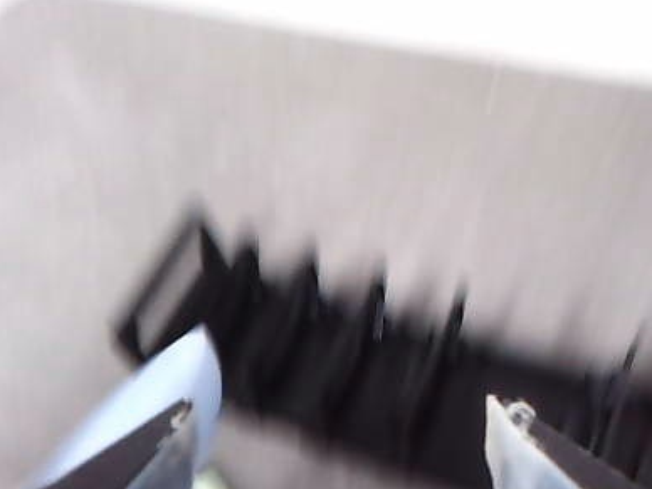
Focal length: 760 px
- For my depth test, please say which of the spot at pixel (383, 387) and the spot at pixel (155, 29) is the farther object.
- The spot at pixel (155, 29).
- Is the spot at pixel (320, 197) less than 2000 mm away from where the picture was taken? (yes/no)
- Yes.
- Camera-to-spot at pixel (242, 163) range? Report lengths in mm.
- Roughly 732 mm.
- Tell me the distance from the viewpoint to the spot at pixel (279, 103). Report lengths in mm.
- Roughly 772 mm.
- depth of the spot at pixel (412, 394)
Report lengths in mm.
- Roughly 528 mm.
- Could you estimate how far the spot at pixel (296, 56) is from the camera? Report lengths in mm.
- Roughly 809 mm.
